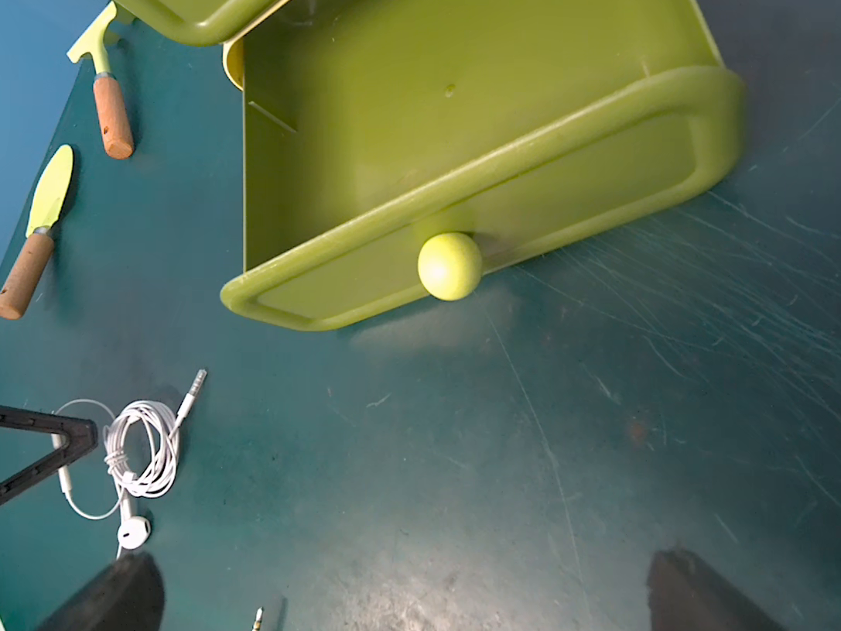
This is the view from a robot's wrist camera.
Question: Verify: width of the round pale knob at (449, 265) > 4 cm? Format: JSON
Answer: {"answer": false}

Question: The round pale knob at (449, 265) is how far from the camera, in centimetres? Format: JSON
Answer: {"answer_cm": 18.4}

